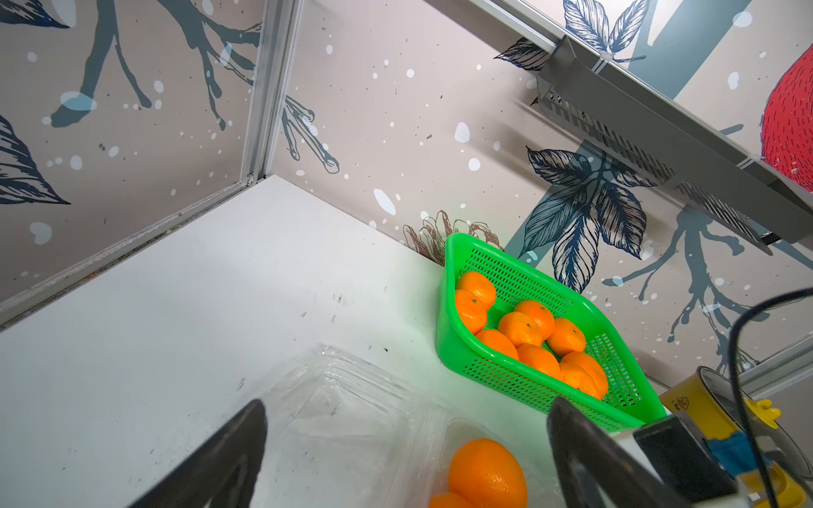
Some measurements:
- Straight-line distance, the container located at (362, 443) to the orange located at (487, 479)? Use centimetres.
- 13 cm.
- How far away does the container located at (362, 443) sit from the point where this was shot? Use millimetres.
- 302 mm.
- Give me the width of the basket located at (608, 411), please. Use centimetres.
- 38 cm.
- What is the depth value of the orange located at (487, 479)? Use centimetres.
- 26 cm.
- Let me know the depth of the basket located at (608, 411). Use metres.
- 0.37 m.
